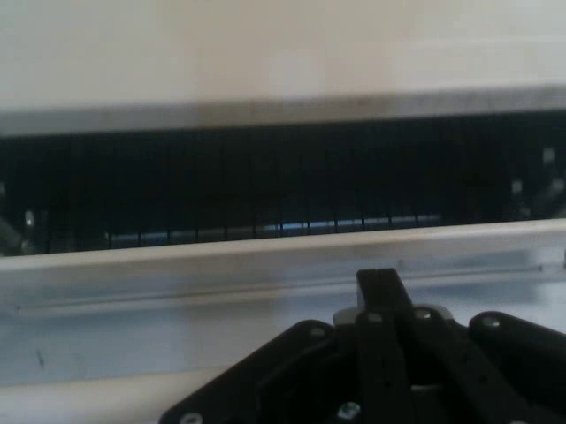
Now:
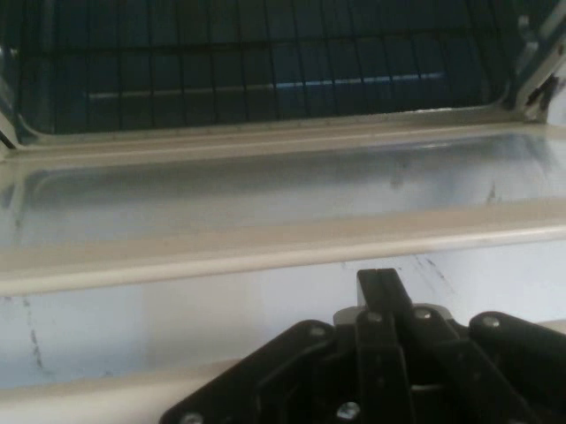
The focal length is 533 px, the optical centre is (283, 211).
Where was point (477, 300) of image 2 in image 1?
out of view
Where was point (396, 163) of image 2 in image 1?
hidden
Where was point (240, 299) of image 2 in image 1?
out of view
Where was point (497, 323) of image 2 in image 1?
on the gripper
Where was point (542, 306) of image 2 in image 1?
out of view
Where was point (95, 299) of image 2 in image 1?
out of view
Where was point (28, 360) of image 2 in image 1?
out of view
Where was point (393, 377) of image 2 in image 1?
on the gripper
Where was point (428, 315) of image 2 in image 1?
on the gripper
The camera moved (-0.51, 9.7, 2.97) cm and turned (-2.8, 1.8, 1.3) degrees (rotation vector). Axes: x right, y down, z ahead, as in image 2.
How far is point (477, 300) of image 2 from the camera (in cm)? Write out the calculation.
Match in image 1: out of view, so can't triangulate
Estimated depth ≈ 39.6 cm
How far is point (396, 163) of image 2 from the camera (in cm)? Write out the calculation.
Match in image 1: hidden, so can't triangulate
Estimated depth ≈ 43.7 cm
